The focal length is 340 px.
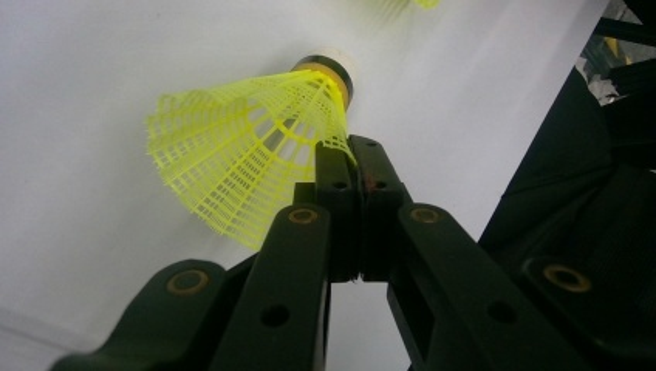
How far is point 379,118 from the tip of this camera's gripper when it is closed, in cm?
7.6

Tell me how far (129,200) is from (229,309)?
0.315ft

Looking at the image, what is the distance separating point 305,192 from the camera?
9.8 centimetres

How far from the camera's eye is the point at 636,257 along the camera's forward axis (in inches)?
10.10

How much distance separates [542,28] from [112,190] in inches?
10.15

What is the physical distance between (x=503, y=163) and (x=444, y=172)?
0.151ft

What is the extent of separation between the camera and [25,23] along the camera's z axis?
11.7cm

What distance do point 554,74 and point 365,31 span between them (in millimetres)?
141

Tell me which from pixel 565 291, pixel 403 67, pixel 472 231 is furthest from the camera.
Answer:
pixel 472 231

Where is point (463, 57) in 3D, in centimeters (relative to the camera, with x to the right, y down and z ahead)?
(7.7, -7.3, 19.1)

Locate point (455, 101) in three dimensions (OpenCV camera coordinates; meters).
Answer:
(0.073, -0.048, 0.191)

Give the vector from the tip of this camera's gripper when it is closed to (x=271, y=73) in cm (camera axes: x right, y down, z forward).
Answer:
(-3.0, -4.6, 4.3)

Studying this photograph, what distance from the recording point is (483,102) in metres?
0.199

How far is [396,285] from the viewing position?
84 mm

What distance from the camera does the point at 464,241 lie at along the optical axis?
0.229 ft

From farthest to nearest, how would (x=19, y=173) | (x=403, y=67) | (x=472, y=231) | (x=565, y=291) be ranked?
(x=472, y=231) > (x=403, y=67) > (x=19, y=173) > (x=565, y=291)

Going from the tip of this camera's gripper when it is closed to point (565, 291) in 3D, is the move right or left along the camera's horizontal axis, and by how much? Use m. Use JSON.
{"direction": "right", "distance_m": 0.036}

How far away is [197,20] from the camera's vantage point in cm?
13.8

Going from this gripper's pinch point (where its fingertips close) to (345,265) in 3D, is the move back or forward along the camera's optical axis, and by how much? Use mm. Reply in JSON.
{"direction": "back", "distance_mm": 22}

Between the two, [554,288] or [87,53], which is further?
[87,53]

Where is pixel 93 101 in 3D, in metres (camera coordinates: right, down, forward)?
(-0.089, -0.032, 0.126)

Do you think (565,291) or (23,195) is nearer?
(565,291)

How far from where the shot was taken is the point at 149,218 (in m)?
0.137

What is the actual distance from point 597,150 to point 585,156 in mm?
23

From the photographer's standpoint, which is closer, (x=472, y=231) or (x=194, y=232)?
(x=194, y=232)

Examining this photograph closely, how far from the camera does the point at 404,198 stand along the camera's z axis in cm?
8.8

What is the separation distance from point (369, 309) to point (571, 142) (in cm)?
24.7
